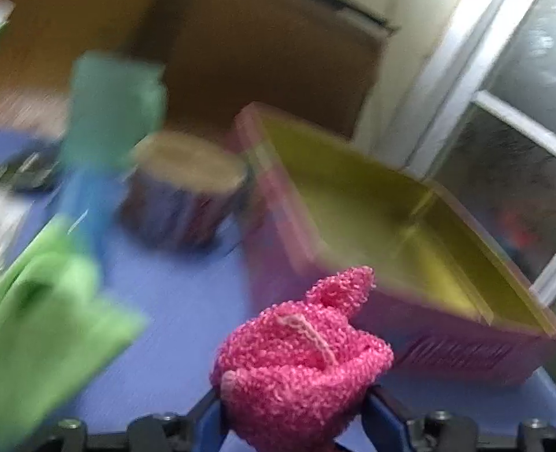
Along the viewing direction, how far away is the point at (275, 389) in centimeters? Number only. 12.6
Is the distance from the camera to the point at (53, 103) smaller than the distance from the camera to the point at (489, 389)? Nope
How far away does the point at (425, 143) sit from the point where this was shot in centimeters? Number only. 74.1
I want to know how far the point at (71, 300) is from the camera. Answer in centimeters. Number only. 13.9
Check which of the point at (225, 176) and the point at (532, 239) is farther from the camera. point at (532, 239)
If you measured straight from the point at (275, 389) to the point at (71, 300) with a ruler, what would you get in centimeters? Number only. 7.8
